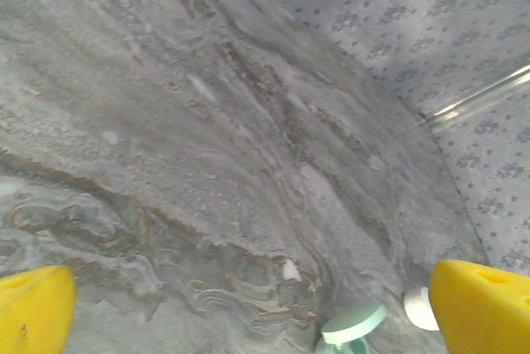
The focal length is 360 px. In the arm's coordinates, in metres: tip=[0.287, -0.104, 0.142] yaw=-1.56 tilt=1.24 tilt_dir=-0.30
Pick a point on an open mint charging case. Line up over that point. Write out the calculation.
Open mint charging case: pixel (349, 336)
Going straight down, the gripper lands at: (69, 347)
Error right in the picture ≈ 0.170 m
Error up in the picture ≈ 0.021 m
Picture right, in the arm's axes = (cos(yaw), sin(yaw)) = (cos(-1.56), sin(-1.56)) = (0.011, -1.000)
Picture up, in the arm's axes = (-sin(yaw), cos(yaw)) = (1.000, 0.011)
Move = error right × picture right + error up × picture up = 0.170 × (0.011, -1.000) + 0.021 × (1.000, 0.011) = (0.023, -0.170) m
Target = tip + move = (0.287, -0.104) + (0.023, -0.170) = (0.310, -0.274) m
Length of the move = √(0.023² + (-0.170)²) = 0.172 m
Already lined up (within 0.02 m)? 0.172 ≥ 0.02, so no
